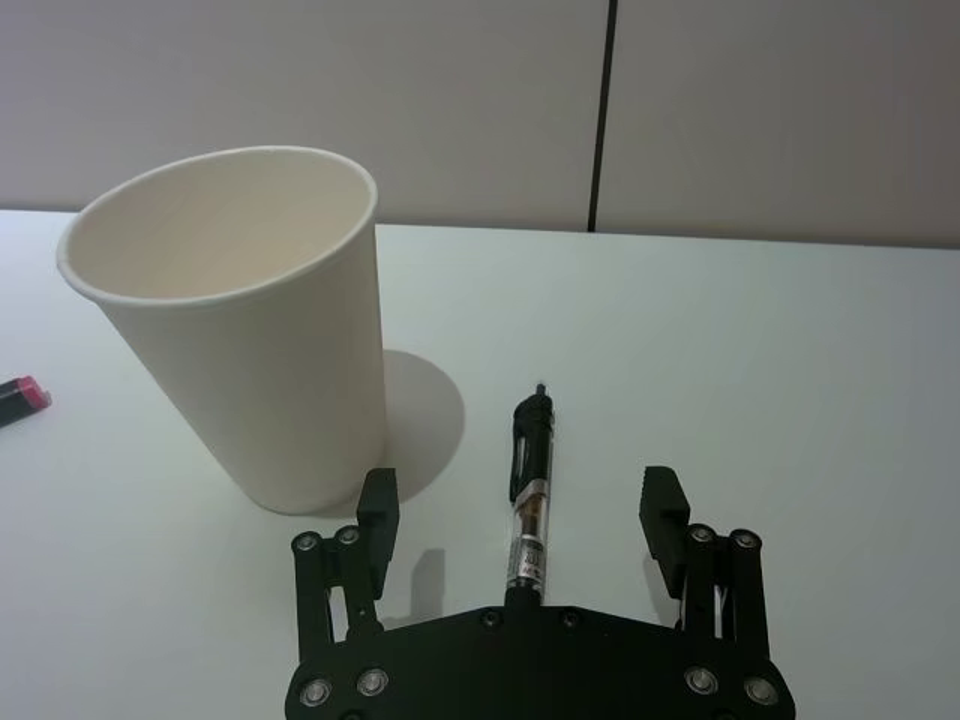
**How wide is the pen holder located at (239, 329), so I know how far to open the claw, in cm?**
~7.8 centimeters.

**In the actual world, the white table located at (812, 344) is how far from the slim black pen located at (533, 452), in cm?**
~15.8 centimeters.

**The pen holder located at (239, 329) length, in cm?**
~11.8 centimeters.

